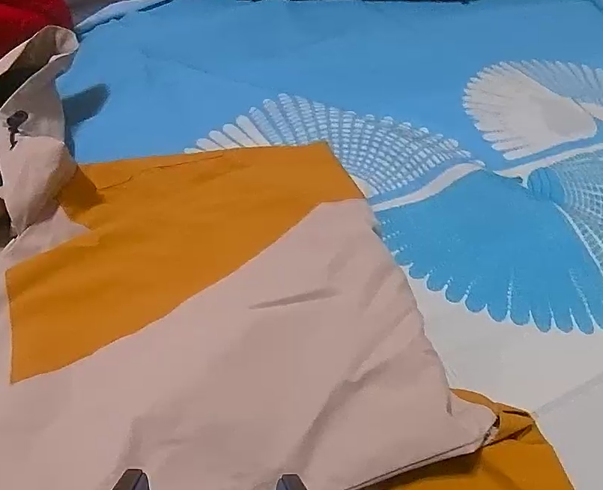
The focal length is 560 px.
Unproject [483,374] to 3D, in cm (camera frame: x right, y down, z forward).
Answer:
(10.4, 6.8, 29.6)

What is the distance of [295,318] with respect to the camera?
0.285 metres

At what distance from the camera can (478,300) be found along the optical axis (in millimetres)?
335

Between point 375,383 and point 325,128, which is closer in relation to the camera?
point 375,383

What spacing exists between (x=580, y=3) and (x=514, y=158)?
0.474 m

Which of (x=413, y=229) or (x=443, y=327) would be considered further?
(x=413, y=229)

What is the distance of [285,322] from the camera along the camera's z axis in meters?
0.285

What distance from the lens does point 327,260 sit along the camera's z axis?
0.310m

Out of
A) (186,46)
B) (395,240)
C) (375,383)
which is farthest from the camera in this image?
(186,46)

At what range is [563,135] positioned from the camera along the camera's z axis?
18.26 inches

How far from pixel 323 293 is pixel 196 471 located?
0.370 feet

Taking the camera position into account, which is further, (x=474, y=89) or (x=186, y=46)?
(x=186, y=46)

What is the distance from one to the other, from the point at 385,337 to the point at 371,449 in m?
0.058

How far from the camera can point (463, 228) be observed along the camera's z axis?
0.382m

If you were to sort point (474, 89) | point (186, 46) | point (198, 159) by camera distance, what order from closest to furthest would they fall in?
1. point (198, 159)
2. point (474, 89)
3. point (186, 46)

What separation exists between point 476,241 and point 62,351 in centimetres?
27.6

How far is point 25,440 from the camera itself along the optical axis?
0.261m

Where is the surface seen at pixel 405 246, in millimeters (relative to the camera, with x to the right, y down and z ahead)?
(71, -1, 376)

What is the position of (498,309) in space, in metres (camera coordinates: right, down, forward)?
(0.122, 0.036, 0.328)

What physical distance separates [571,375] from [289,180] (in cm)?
23.5

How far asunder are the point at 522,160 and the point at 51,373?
38.8 cm

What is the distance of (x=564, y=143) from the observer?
0.454 metres

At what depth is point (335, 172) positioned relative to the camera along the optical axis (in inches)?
15.89
